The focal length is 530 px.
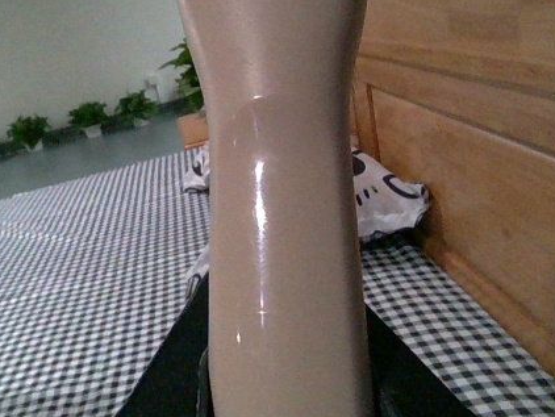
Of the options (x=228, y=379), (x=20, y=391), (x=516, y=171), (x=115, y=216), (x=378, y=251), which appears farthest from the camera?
(x=115, y=216)

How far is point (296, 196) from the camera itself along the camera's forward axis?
0.078 m

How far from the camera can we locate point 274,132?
8.1 cm

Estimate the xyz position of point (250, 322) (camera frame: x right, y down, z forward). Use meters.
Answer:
(-0.004, 0.015, 0.072)

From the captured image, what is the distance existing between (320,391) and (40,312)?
0.964 m

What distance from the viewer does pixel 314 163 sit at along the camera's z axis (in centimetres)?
8.0

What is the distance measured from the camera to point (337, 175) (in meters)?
0.080

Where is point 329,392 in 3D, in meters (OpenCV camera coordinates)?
(0.007, 0.024, 0.071)

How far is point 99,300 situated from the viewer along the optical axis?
0.919m

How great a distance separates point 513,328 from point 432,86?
31.5 centimetres

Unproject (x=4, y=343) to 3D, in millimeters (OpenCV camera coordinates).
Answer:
(-453, 226, 843)

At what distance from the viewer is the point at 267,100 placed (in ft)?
0.272

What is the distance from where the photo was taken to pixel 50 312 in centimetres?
91.0

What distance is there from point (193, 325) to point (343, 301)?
2.4 centimetres

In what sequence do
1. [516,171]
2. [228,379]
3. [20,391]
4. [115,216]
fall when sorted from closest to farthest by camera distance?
[228,379], [516,171], [20,391], [115,216]

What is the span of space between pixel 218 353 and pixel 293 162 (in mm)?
30

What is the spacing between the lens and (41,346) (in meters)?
0.816

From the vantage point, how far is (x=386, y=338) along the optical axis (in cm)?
8.8

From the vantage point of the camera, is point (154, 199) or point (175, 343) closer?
point (175, 343)

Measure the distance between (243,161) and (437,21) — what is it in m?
0.639

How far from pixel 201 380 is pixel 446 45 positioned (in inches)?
25.50

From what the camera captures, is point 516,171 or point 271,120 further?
point 516,171
